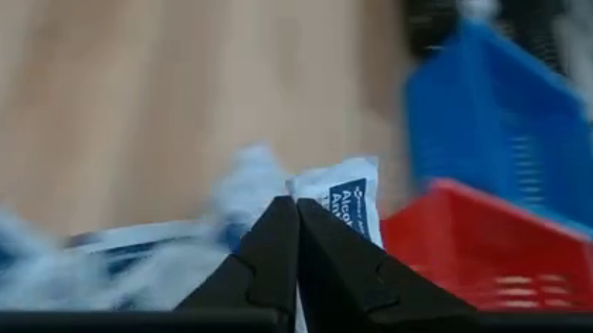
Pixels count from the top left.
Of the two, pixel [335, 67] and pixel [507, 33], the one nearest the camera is pixel [335, 67].
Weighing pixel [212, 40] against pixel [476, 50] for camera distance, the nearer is pixel [212, 40].
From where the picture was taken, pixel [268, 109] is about 22.9 centimeters away.
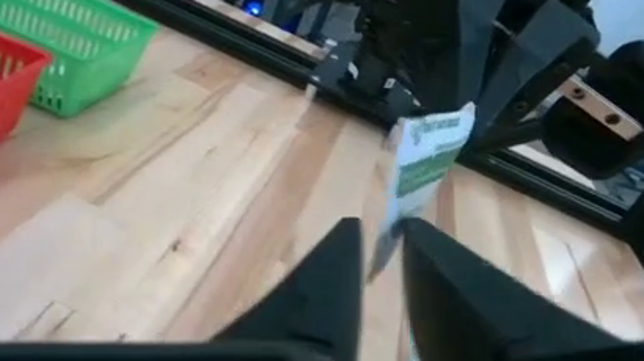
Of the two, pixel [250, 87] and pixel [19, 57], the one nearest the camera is pixel [19, 57].
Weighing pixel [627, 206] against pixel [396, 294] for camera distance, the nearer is pixel [396, 294].
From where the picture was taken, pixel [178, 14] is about 59.6 centimeters away.
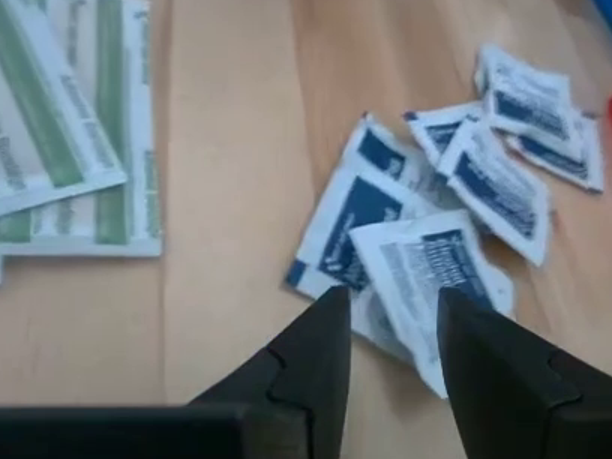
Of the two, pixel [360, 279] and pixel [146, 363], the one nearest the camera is pixel [146, 363].
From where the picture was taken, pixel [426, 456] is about 12.4 centimeters away.
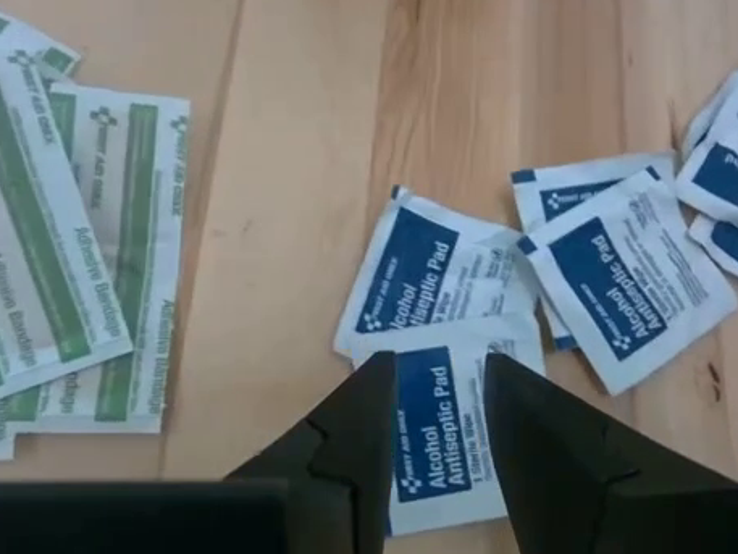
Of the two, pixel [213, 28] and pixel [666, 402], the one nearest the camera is pixel [666, 402].
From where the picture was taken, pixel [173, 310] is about 14.0 centimeters away.
